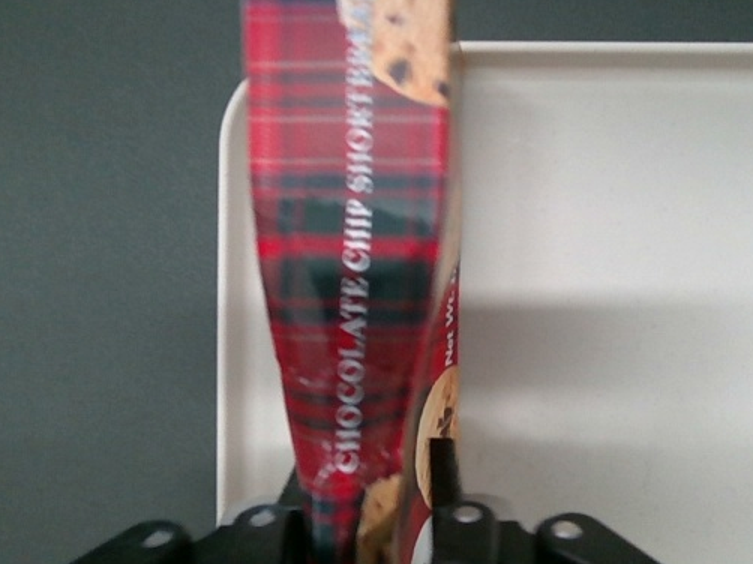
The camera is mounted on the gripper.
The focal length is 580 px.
The red cookie box seen at <356, 239> lies roughly 9.8 cm from the fingertips.
The cream-white tray seen at <654, 284> lies roughly 10.1 cm from the fingertips.
